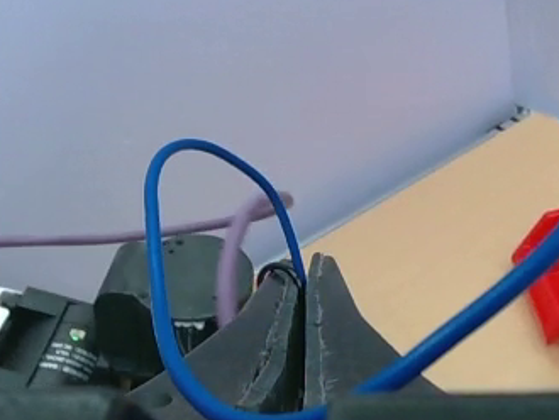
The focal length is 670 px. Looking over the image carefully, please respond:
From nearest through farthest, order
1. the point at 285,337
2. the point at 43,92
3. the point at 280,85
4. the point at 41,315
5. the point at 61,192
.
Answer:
the point at 285,337 < the point at 41,315 < the point at 43,92 < the point at 61,192 < the point at 280,85

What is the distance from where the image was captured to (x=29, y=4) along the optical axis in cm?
63.6

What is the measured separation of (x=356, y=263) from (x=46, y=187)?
35.3 cm

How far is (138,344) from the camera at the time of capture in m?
0.33

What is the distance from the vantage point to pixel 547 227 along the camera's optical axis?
65.1 cm

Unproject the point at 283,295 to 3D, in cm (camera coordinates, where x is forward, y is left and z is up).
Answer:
(11.7, -0.1, -1.5)

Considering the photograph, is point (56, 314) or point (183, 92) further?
point (183, 92)

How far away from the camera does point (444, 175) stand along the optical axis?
2.878 feet

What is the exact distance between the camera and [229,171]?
810mm

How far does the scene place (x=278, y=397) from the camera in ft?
0.27

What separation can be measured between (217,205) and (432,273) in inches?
10.61

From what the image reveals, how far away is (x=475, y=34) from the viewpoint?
89.4 centimetres

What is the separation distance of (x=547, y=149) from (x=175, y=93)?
1.594 feet

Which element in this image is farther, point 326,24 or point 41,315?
point 326,24

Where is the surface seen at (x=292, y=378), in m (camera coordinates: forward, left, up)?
(0.092, -0.002, -0.023)

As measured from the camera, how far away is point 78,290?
2.592 feet

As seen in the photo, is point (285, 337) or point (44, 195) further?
point (44, 195)

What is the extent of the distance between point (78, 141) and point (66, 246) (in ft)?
0.38

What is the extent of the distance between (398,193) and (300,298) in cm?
77.2

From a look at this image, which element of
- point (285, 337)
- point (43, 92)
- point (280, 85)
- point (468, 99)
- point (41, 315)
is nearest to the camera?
point (285, 337)

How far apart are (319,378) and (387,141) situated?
0.84 meters

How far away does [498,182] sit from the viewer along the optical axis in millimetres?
834

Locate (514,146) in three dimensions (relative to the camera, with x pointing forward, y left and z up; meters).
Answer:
(0.883, -0.318, 0.086)
